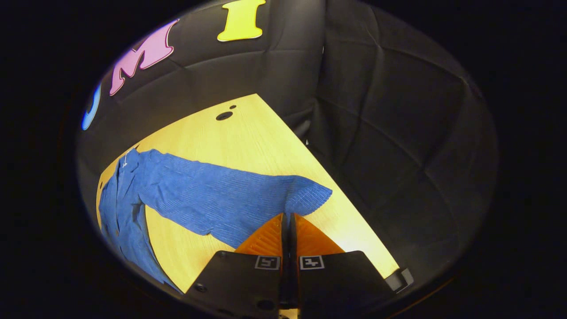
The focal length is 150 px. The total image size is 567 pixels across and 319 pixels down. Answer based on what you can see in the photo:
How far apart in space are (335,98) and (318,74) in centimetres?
16.2

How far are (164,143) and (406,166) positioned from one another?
784mm

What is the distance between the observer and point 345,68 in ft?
1.284

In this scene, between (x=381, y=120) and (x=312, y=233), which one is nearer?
(x=312, y=233)

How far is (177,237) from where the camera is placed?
136mm

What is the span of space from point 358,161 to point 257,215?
0.532m

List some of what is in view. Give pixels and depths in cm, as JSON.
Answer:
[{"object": "table", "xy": [230, 133], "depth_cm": 30.2}]

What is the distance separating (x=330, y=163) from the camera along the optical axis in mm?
738

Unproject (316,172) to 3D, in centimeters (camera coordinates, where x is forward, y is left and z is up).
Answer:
(21.6, -4.7, -1.6)

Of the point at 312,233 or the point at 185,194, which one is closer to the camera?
the point at 312,233

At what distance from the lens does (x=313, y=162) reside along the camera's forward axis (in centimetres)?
22.9

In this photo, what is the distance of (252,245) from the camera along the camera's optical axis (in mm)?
86

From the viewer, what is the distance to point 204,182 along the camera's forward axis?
20.8 centimetres

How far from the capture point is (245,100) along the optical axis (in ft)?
1.479

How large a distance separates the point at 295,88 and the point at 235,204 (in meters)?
0.588

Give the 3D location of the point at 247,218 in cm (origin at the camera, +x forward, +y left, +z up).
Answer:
(16.3, 4.9, -7.9)

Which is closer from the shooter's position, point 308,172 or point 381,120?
point 308,172

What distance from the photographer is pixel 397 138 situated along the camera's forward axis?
358 mm
